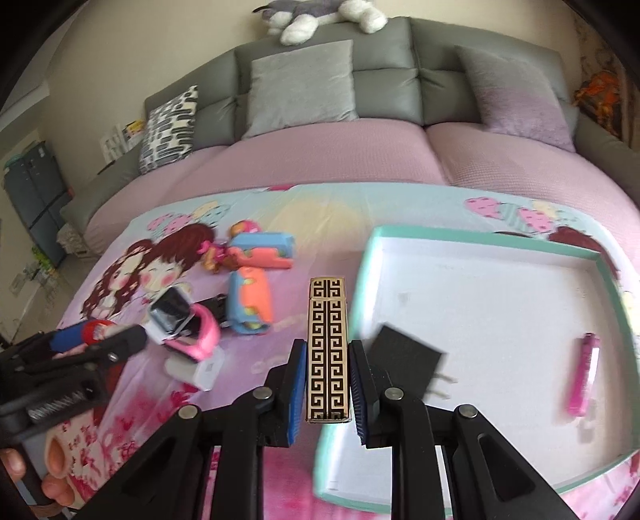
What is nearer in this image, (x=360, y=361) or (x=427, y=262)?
(x=360, y=361)

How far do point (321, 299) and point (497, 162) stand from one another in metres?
0.509

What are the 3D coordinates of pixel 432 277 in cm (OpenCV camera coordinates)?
(10.2, -0.5, 21.7)

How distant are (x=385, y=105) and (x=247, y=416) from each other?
95.5cm

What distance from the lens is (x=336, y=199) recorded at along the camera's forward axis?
0.340m

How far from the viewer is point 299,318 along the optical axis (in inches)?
8.76

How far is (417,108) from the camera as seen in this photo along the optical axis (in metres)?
0.698

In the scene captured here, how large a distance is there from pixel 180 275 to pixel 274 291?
0.154 m

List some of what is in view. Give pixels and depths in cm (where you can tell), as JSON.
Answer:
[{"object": "teal-rimmed white tray", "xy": [460, 234], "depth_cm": 21.1}, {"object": "pink watch", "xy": [196, 340], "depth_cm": 17.5}, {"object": "white charger", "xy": [200, 370], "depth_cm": 17.8}, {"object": "small doll", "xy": [224, 256], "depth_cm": 26.9}, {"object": "black charger", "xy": [404, 354], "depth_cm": 15.0}, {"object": "pink lighter", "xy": [584, 376]}]

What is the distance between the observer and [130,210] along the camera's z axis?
26.22 inches

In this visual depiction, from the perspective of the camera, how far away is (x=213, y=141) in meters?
0.927

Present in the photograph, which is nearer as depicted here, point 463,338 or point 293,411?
point 293,411

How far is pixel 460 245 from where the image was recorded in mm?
217

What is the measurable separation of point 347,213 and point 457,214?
145mm

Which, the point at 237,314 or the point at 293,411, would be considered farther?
the point at 237,314

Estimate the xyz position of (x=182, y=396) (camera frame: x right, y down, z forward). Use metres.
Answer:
(-0.132, 0.106, 0.184)

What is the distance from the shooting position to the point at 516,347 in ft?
0.501

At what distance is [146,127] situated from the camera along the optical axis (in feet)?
2.745
